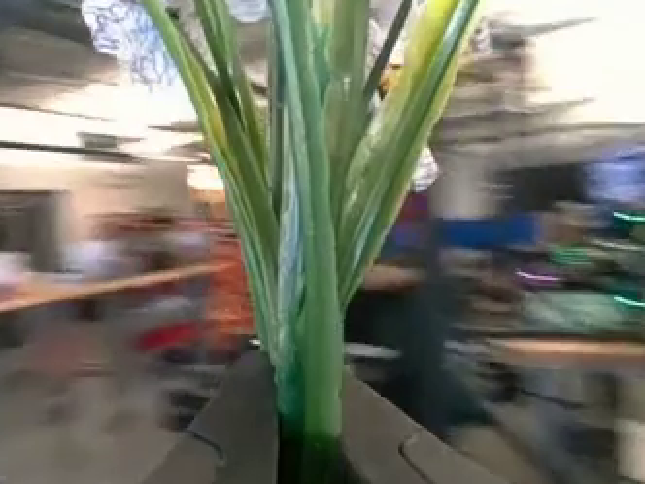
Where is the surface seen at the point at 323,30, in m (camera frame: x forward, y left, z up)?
(0.095, 0.000, 0.031)

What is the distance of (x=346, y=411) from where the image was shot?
80mm

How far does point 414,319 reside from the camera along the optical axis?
2.376m

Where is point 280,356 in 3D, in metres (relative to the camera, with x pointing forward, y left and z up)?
(0.094, 0.006, -0.017)

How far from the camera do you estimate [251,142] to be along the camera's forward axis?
0.331 ft

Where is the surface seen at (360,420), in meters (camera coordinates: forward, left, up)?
(0.078, -0.004, -0.022)

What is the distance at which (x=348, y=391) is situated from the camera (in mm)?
87

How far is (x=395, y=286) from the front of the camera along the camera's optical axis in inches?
96.27

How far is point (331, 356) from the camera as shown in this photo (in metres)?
0.088

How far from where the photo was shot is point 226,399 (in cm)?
8.1

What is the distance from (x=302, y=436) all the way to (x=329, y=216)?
30mm

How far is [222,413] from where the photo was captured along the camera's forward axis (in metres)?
0.076

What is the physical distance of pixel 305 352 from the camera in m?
0.087
